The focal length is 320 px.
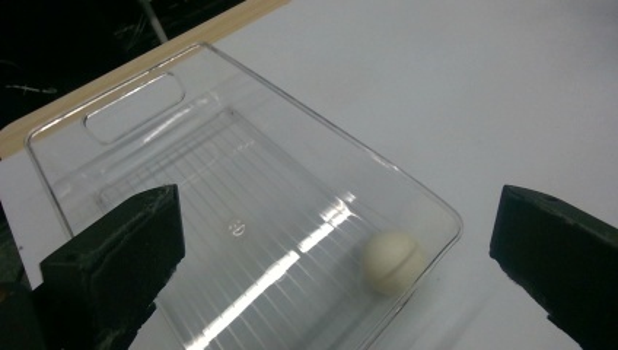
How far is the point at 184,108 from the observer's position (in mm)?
351

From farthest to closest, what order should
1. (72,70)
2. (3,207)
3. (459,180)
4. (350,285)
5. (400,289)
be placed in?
(72,70), (3,207), (459,180), (350,285), (400,289)

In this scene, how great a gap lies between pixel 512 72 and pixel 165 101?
0.383m

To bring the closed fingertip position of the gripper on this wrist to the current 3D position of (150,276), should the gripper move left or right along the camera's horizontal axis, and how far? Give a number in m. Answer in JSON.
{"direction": "left", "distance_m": 0.045}

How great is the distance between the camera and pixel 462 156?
0.277 m

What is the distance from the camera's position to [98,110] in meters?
0.257

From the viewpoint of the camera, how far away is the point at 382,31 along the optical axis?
0.404 meters

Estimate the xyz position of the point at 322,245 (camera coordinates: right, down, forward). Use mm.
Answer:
(10, 54, 242)

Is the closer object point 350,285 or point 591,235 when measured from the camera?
point 591,235

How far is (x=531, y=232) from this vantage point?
0.076 m

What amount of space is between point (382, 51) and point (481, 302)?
28.9cm

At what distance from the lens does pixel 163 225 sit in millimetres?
77

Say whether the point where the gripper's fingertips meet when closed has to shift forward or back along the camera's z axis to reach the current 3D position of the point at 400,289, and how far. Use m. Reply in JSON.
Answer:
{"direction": "forward", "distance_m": 0.072}

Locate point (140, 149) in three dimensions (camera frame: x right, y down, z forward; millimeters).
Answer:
(-172, -26, 322)

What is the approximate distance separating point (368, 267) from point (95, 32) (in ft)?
4.812

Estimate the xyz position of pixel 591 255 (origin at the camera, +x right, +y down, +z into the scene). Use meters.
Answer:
(0.057, 0.016, 0.063)

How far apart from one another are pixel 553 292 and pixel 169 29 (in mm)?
2119

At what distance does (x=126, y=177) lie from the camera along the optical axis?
302 mm

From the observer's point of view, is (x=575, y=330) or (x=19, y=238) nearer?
(x=575, y=330)

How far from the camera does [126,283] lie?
6.3cm

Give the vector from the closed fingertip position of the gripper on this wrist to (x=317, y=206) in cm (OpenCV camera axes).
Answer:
(-0.3, 1.8, 14.9)

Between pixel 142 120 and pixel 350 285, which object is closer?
pixel 350 285

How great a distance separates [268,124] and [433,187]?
0.169m

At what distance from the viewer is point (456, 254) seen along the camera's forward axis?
0.754ft

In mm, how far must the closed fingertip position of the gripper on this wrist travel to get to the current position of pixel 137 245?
66

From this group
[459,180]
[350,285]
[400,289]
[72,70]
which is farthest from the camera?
[72,70]

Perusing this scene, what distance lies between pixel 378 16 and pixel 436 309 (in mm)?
372
